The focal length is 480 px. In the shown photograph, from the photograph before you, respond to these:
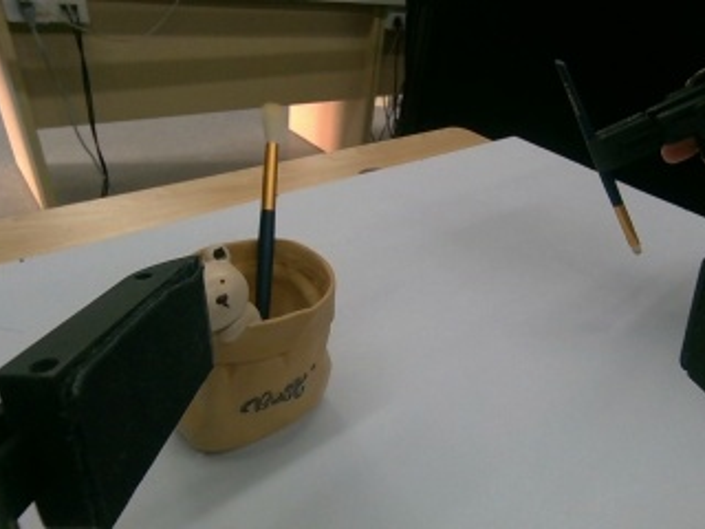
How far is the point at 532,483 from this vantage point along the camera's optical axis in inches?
9.20

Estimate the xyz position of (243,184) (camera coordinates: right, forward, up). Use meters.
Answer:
(-0.112, 0.509, 0.084)

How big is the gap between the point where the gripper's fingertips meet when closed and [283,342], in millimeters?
117

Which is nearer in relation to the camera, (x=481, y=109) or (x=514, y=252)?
(x=514, y=252)

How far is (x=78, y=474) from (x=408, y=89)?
5.414 ft

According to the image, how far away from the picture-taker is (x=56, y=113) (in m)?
1.369

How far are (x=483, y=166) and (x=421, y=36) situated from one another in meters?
1.078

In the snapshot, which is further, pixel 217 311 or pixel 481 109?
pixel 481 109

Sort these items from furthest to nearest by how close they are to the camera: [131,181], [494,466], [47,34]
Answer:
1. [131,181]
2. [47,34]
3. [494,466]

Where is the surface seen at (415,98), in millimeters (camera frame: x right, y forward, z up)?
(210, 1563, 549)

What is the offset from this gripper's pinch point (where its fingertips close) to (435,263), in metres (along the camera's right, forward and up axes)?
(0.048, 0.279, 0.003)

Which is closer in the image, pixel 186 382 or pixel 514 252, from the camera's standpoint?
pixel 186 382

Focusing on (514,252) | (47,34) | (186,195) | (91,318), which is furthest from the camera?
(47,34)

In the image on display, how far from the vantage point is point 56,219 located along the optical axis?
0.423m

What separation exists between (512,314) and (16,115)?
61.68 inches

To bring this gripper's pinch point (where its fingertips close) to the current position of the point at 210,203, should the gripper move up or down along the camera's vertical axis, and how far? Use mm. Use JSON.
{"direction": "up", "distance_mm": 60}

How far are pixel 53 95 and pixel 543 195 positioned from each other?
1.350 metres

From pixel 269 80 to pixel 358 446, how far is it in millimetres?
1637

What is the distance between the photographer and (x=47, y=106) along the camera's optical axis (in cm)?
135.2

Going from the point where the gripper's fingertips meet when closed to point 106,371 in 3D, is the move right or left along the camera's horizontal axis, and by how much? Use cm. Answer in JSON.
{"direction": "left", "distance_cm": 5.2}

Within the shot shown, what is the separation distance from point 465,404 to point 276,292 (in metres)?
0.126

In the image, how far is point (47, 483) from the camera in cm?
6.2

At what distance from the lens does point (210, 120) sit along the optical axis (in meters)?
2.494

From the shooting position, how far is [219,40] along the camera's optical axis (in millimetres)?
1510

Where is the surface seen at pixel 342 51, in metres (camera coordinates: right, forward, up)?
(-0.033, 1.784, 0.791)

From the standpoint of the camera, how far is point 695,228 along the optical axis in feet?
1.603

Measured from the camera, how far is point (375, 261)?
38.2cm
